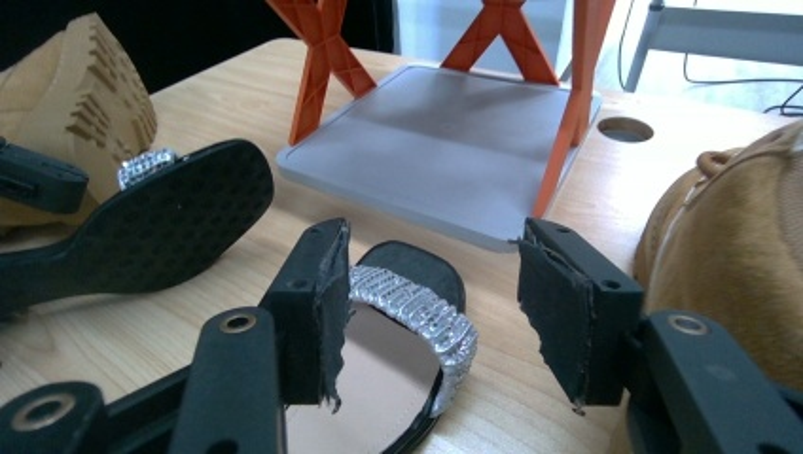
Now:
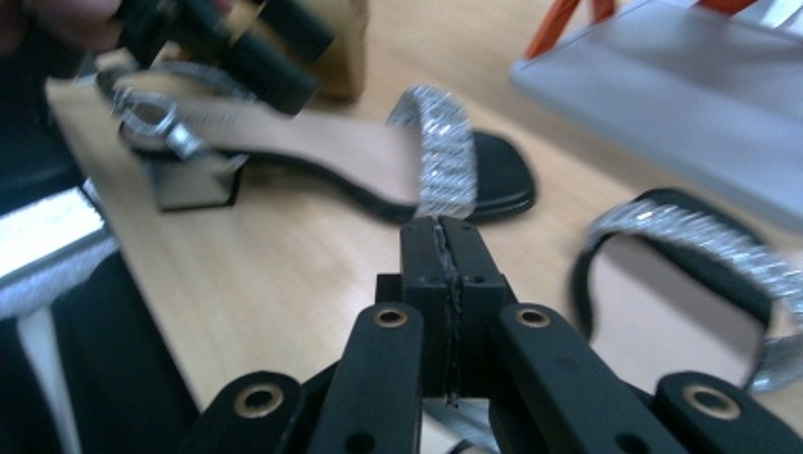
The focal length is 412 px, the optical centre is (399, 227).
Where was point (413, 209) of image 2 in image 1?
hidden
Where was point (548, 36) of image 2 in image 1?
[305, 122]
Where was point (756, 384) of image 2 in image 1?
[434, 410]
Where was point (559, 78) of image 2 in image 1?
[320, 157]
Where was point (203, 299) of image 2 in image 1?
out of view
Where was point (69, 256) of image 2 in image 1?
out of view
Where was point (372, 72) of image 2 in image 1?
hidden
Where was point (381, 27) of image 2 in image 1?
[168, 139]
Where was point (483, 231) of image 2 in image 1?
hidden
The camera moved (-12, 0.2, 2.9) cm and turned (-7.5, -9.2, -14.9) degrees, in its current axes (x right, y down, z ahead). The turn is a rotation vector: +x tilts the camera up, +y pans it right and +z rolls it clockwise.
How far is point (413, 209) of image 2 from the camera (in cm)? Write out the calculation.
In image 1: hidden, so can't triangulate
Depth by eye: about 23.7 cm
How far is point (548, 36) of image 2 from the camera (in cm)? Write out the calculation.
In image 1: (305, 122)
Lens distortion: small
Without the rotation = (305, 122) rotated by (7.5, 9.2, 14.9) degrees = (407, 52)
Parallax in x = 407 - 548 = -141 px
Pixels from centre = 407 - 399 = 8 px
Depth = (focal length * move right - pixels from centre * move ahead) / parallax = (412 * (-12) - 8 * 2.9) / (-141) = (-4944 - 23.2) / (-141) = -4967.2 / (-141) = 35.2 cm
